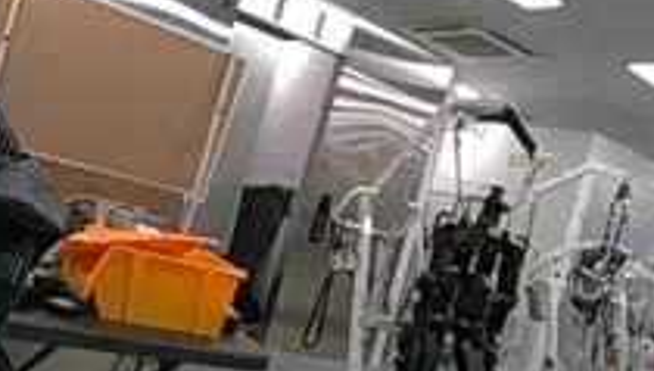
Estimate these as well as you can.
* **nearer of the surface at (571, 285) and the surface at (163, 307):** surface at (163, 307)
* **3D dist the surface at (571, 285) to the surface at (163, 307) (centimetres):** 306
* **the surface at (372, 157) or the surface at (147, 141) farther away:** surface at (372, 157)
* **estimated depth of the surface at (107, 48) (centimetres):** 348
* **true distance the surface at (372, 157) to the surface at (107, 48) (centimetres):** 273
